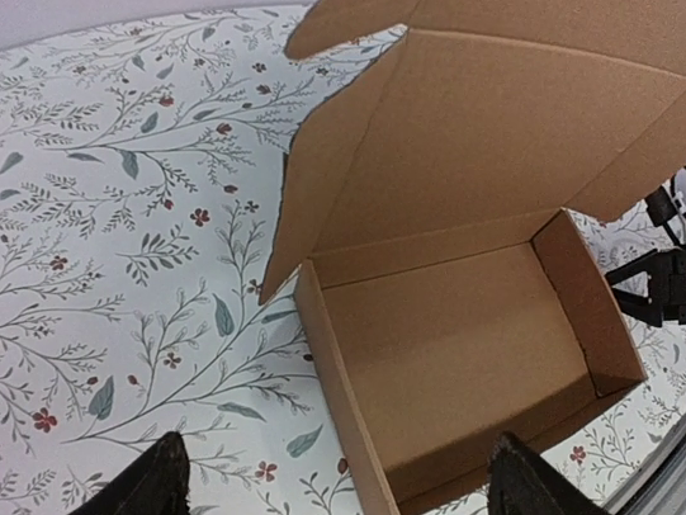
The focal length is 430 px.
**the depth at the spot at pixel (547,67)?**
17.5 centimetres from the camera.

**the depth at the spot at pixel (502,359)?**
35.4 centimetres from the camera.

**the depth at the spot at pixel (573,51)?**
16.6 centimetres from the camera.

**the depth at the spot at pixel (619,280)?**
35.3 centimetres from the camera.

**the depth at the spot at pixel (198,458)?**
26.5 centimetres from the camera.

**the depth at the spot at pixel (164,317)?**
30.5 centimetres from the camera.

